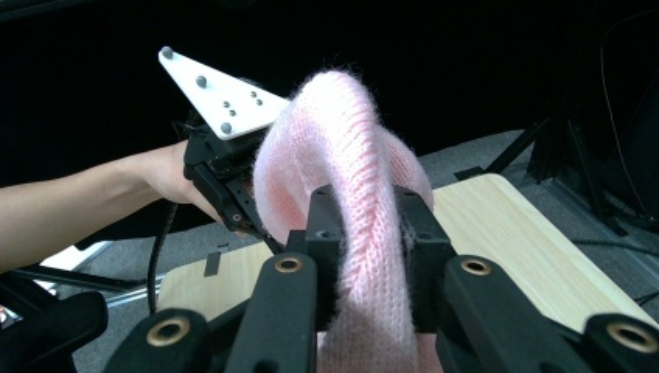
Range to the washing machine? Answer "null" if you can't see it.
null
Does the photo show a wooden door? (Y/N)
N
The knit — depth? Answer "null" if you can't see it.
7.8 centimeters or so.
